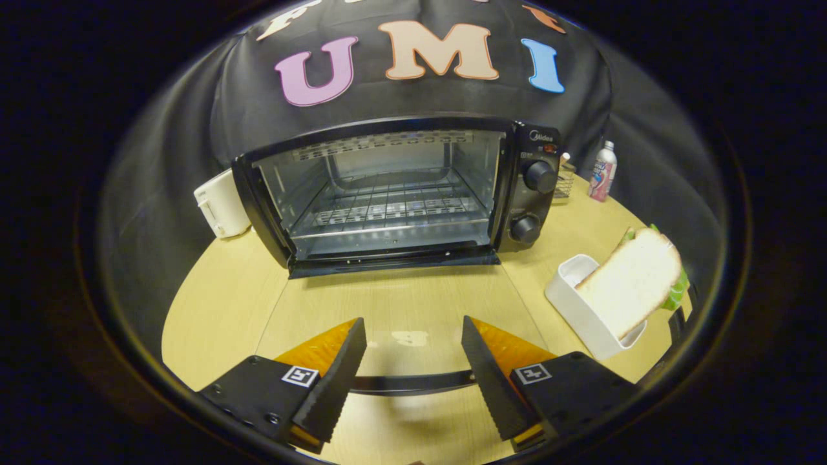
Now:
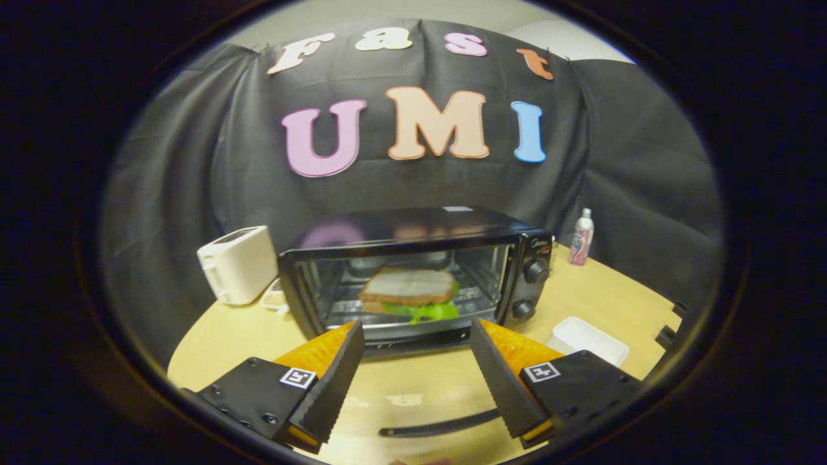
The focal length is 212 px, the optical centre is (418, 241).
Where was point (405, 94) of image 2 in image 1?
[399, 26]
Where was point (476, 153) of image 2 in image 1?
[484, 75]
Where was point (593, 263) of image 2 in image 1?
[614, 203]
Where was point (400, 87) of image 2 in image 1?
[394, 22]
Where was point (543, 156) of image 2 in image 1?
[561, 88]
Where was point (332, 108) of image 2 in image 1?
[323, 48]
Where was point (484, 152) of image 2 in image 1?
[494, 75]
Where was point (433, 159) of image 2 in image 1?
[435, 78]
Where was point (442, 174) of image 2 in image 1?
[446, 92]
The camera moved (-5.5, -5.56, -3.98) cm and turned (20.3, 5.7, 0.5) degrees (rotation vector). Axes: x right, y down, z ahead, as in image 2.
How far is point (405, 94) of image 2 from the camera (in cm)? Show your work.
In image 1: (399, 26)
Lens distortion: too large to triangulate
Estimated depth: about 55.8 cm
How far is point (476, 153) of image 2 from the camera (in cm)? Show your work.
In image 1: (484, 75)
Lens distortion: too large to triangulate
Estimated depth: about 67.6 cm
